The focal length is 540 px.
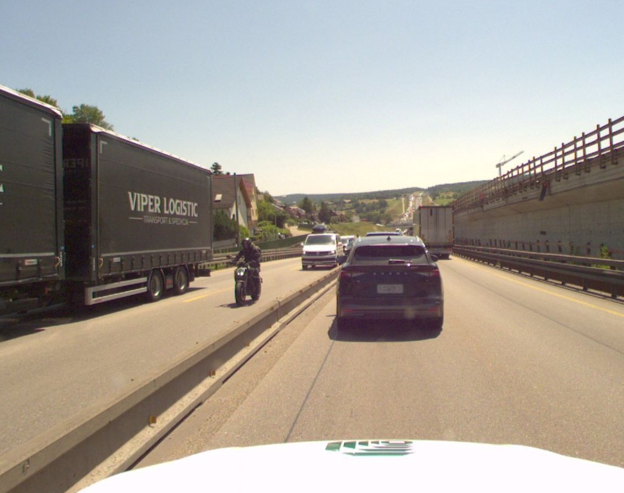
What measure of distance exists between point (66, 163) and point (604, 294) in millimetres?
12895

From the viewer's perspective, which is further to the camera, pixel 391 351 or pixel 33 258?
pixel 33 258

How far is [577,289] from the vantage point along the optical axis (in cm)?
1495

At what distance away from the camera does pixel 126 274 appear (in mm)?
12901

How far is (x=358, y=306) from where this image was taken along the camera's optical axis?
8.21 m

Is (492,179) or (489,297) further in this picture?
(492,179)

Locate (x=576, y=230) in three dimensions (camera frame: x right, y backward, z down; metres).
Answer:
(13.72, -26.32, -0.82)

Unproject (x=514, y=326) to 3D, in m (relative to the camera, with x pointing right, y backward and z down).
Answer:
(3.52, -8.91, 1.35)

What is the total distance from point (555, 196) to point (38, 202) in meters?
24.2

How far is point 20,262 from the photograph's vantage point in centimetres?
924

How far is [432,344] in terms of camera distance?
7.56 metres

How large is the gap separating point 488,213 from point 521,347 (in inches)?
1634

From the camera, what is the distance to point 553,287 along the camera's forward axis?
15734 mm

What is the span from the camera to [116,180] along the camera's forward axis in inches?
490

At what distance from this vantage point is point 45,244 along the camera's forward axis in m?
9.97

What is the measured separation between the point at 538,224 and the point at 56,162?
97.6ft

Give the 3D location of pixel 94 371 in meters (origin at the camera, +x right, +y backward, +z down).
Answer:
(-2.57, -6.76, 1.48)

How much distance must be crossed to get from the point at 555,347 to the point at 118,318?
8.60 m

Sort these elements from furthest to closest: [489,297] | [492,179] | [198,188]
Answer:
[492,179] → [198,188] → [489,297]

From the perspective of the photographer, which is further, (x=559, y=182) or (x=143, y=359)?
(x=559, y=182)

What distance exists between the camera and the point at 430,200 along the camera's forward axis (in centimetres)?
3905

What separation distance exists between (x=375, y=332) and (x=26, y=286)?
675 centimetres

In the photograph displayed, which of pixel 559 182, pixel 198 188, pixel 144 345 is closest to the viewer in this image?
pixel 144 345
